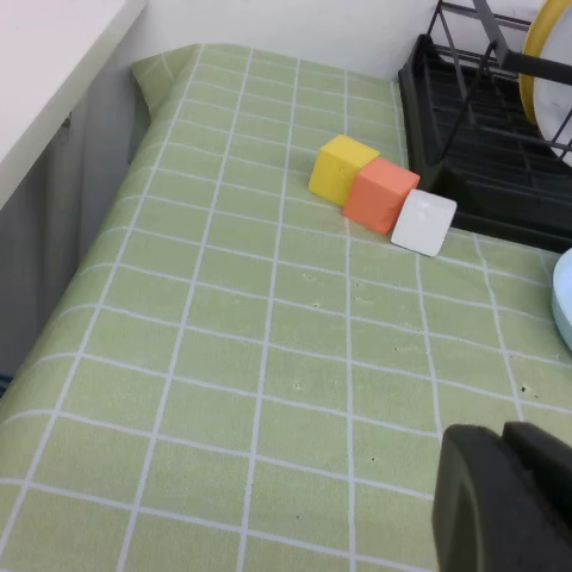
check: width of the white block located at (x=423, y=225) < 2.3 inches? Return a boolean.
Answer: True
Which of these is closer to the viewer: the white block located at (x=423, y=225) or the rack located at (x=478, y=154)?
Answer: The white block
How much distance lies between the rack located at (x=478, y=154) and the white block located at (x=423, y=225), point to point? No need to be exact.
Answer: 15 centimetres
